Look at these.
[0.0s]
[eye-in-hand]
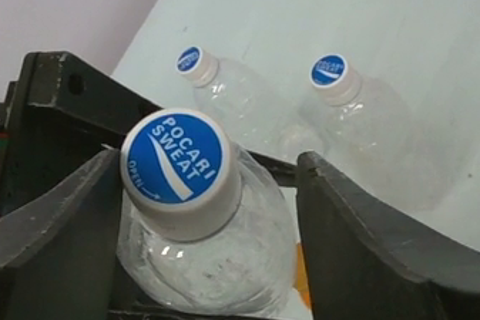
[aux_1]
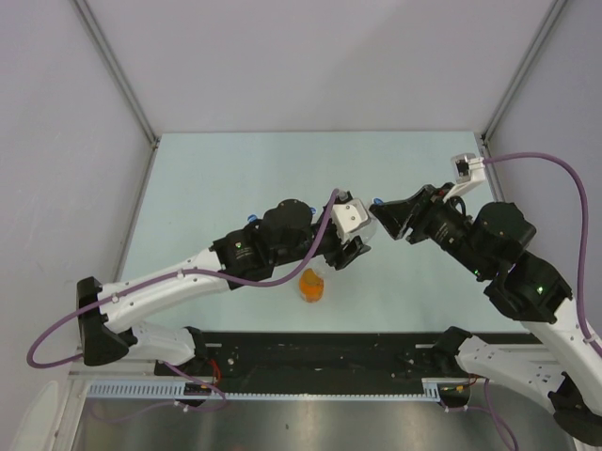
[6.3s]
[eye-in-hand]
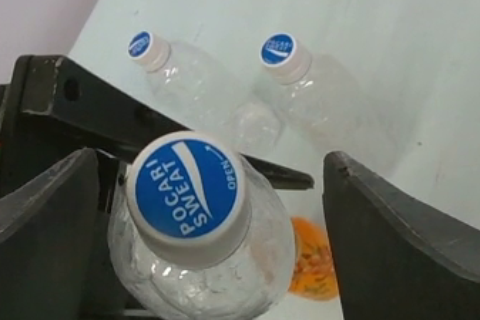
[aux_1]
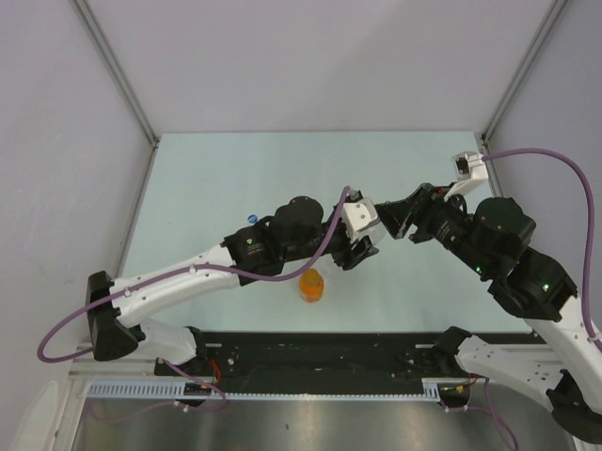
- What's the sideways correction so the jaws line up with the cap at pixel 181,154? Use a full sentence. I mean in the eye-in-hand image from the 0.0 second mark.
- The horizontal offset in the image from the tool tip to the cap at pixel 181,154 is 0.7 cm to the left.
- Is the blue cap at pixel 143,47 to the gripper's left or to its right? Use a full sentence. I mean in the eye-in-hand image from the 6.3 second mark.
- Relative to the gripper, the blue cap at pixel 143,47 is on the left.
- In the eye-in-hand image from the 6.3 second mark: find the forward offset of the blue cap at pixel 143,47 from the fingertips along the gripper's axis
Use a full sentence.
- Along where the gripper points, the separation between its tips and the blue cap at pixel 143,47 is 24.8 cm.
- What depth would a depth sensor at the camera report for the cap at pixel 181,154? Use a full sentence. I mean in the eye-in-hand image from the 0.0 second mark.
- Looking through the camera, the cap at pixel 181,154 is about 14.2 cm away.
